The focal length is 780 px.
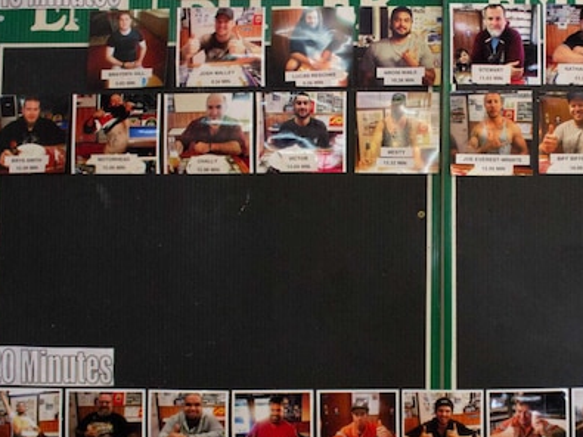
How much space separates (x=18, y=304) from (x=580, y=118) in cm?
108

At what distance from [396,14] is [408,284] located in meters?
0.49

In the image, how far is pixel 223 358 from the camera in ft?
4.81

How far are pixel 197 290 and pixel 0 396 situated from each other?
0.41 m

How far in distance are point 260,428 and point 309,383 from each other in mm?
121

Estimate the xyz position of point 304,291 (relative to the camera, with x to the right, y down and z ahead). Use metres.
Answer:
(0.03, 0.13, 1.44)

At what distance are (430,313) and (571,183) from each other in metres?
0.35

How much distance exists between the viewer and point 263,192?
4.76 feet

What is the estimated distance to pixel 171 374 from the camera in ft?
4.88

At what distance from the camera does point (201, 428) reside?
1468 millimetres

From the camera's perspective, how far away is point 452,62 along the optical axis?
1386 millimetres

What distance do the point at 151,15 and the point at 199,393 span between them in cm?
70

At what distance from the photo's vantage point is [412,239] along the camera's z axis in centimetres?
139

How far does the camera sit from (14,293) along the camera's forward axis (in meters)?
1.55

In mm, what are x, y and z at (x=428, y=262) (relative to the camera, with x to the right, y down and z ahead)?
(248, 79, 1388)

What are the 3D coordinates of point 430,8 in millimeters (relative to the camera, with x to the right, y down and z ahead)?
(254, -384, 1407)

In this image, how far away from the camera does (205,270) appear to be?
1.47 meters

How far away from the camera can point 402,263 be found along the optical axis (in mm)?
1397
